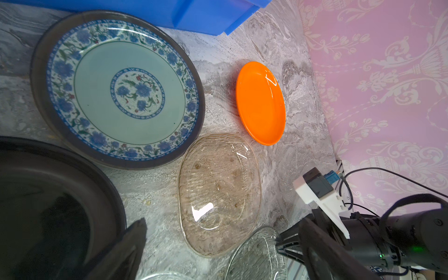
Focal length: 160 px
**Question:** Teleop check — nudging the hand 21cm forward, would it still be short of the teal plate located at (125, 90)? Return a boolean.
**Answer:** false

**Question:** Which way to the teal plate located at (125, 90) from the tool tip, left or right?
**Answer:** Left.

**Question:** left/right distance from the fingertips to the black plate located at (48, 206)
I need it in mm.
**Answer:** I'd say 131mm to the left.

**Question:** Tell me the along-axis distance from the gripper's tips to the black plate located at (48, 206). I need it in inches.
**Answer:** Around 0.8in forward.

